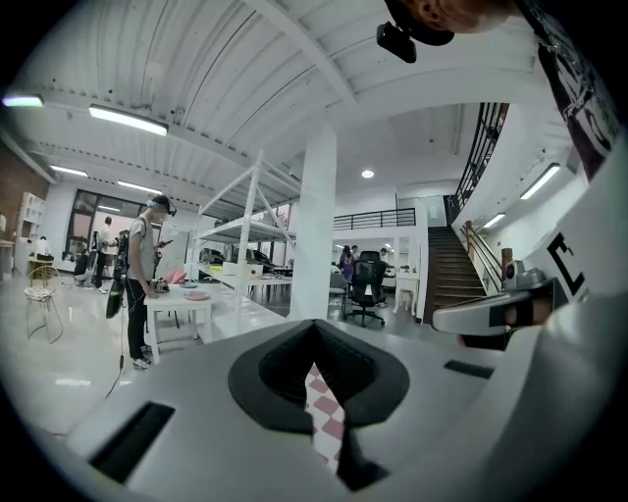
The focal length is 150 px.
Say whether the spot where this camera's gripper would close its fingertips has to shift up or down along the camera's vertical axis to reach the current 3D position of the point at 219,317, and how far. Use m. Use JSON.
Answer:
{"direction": "down", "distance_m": 0.578}

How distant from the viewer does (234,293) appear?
2.00 m

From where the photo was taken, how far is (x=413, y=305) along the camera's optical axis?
2.45m

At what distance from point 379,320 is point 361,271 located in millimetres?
1004

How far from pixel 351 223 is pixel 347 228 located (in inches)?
13.89

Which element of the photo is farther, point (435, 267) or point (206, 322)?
point (435, 267)

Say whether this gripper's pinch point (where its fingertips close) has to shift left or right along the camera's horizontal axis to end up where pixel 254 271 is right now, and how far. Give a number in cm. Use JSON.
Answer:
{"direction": "left", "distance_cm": 43.0}

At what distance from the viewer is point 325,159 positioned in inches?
49.86

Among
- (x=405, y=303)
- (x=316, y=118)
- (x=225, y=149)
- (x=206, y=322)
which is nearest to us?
(x=206, y=322)

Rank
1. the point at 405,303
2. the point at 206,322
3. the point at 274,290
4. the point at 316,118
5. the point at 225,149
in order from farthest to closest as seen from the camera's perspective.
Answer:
the point at 274,290, the point at 405,303, the point at 225,149, the point at 316,118, the point at 206,322

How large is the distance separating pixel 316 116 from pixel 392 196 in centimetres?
646.4

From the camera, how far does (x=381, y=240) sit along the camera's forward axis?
642.9 centimetres

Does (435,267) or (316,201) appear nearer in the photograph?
(316,201)

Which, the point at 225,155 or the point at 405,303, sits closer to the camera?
the point at 225,155

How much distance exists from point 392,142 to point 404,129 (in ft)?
2.10

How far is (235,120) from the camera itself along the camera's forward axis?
1.44 meters

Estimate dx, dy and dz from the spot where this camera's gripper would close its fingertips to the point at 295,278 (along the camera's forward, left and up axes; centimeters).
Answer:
(106.5, 13.5, -19.0)

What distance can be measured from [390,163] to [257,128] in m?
5.69

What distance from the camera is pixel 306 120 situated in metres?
1.47

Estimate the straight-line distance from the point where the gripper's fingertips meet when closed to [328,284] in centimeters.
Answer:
116.4

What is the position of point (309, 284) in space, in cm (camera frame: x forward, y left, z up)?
(110.2, 1.5, -27.4)

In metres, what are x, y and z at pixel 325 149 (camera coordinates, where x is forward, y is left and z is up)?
(1.276, -0.133, 0.967)

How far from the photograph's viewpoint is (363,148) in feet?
15.30

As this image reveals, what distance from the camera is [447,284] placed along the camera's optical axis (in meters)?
2.46

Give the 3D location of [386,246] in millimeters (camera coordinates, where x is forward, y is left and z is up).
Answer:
(6462, -3470, 107)

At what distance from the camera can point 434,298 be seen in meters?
1.95

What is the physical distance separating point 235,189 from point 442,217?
827.5 cm
